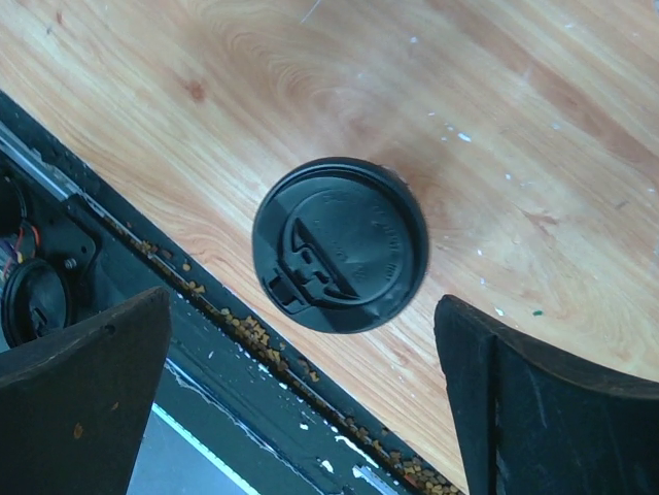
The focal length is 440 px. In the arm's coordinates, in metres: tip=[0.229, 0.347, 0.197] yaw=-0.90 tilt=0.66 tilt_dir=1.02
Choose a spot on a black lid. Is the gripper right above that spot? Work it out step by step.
Black lid: pixel (340, 226)
Spot straight below the gripper: (343, 247)
Offset right in the image ≈ -0.002 m
Offset up in the image ≈ 0.010 m
Image right, in the arm's axes = (cos(yaw), sin(yaw)) = (cos(-0.90), sin(-0.90)) = (0.622, -0.783)
Image up, in the arm's axes = (-sin(yaw), cos(yaw)) = (0.783, 0.622)
Move = offset right · image right + offset up · image up = -0.002 · (0.622, -0.783) + 0.010 · (0.783, 0.622) = (0.007, 0.008) m
Goal = tip + move = (0.229, 0.347) + (0.007, 0.008) = (0.236, 0.355) m
Distance to move = √(0.007² + 0.008²) = 0.011 m
Lined up (within 0.02 m)? 0.011 < 0.02, so yes
